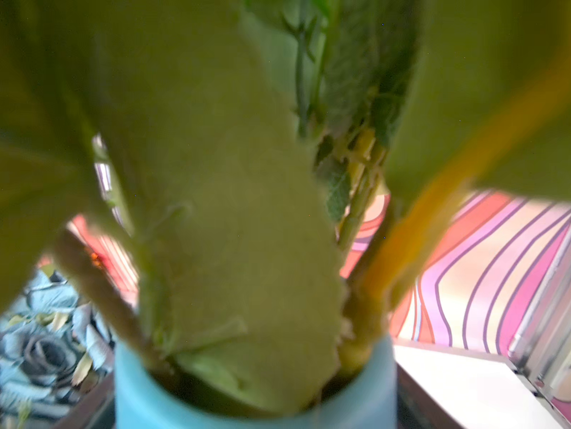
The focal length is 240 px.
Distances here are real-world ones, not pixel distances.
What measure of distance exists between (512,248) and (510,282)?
0.048 m

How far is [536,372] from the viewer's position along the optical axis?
37.4 centimetres

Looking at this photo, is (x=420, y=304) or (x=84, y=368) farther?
(x=420, y=304)

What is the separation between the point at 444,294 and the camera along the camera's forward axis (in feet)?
1.250

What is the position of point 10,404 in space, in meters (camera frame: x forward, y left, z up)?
(0.149, 0.196, -0.128)

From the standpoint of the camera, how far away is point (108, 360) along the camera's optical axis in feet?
0.636

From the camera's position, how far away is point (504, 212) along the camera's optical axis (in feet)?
1.133

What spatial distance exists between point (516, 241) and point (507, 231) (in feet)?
0.062

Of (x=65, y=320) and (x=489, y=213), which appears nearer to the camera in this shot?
(x=65, y=320)

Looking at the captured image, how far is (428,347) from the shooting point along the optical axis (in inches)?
14.89

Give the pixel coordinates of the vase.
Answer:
(251,423)

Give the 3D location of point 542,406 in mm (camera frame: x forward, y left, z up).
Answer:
(317, -295, -208)

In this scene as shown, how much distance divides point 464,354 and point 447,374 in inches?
2.56

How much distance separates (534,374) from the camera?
14.78 inches

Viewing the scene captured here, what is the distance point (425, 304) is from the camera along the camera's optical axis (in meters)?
0.387

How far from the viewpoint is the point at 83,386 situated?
179 millimetres

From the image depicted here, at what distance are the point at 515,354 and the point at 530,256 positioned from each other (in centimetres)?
14.4

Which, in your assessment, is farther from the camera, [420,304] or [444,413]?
[420,304]
